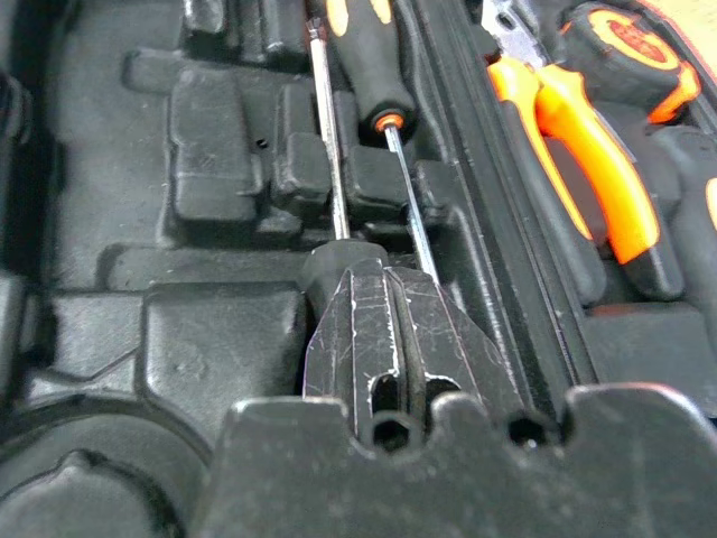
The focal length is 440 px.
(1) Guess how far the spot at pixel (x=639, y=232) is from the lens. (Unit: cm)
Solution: Maybe 13.8 cm.
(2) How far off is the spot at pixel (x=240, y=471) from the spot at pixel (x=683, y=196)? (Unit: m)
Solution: Somewhere around 0.172 m.
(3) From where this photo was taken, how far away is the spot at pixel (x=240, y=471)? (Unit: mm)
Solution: 44 mm from the camera.
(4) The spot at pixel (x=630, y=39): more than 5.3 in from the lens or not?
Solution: yes
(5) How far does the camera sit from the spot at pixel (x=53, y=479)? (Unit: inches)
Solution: About 2.8 in.
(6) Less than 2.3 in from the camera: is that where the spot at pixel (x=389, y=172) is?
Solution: no
